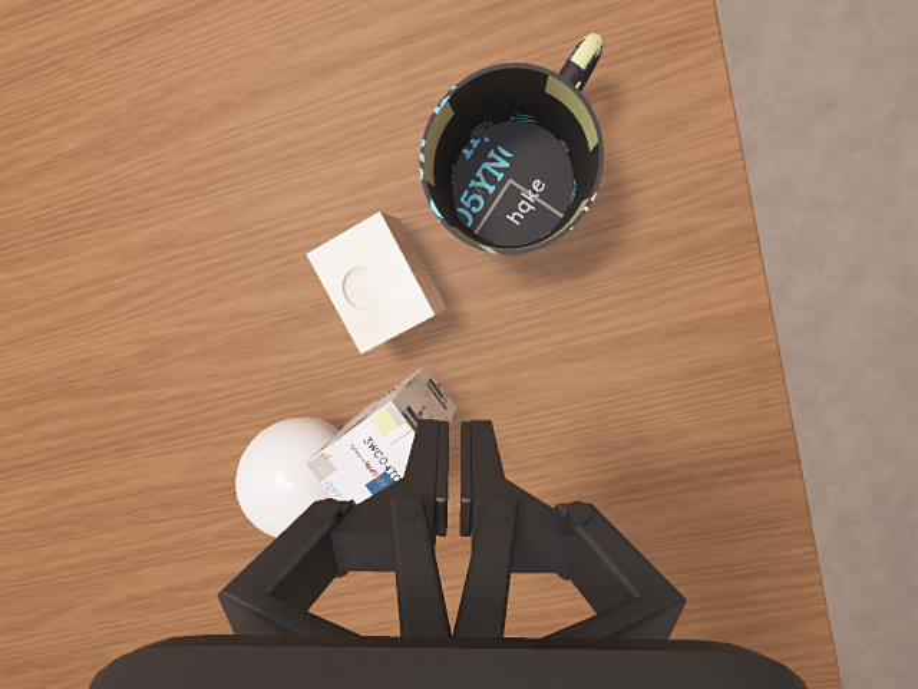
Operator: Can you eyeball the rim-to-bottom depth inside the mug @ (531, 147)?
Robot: approx. 2.6 in
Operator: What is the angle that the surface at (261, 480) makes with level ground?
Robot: approx. 23°
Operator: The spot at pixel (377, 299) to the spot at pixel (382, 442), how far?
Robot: approx. 3.2 in
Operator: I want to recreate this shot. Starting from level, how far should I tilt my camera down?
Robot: approx. 79°
